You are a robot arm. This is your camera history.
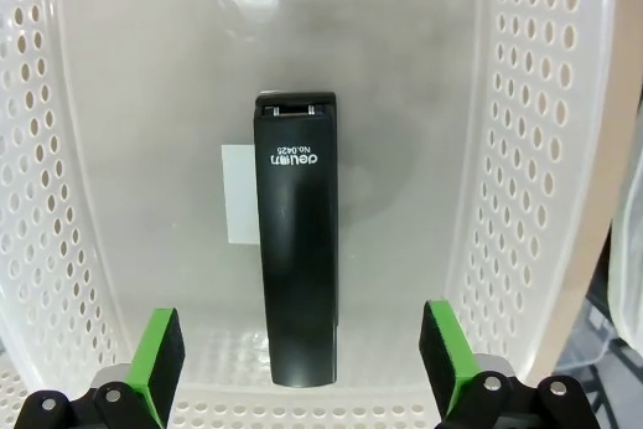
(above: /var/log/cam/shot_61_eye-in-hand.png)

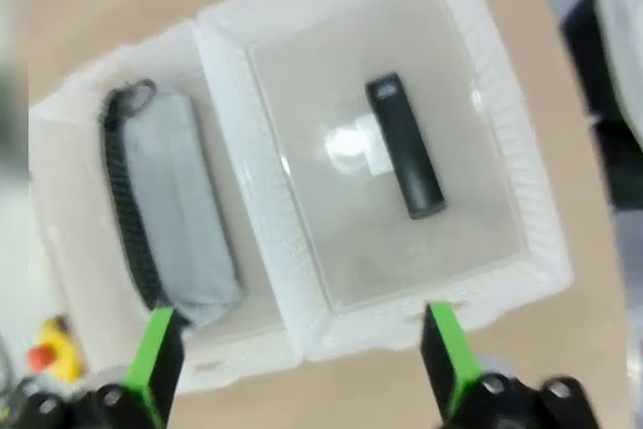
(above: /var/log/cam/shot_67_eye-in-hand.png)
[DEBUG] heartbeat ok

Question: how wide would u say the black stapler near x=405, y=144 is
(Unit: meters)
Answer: 0.029 m

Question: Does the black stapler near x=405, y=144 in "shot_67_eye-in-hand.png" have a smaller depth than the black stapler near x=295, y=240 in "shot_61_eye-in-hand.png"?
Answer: no

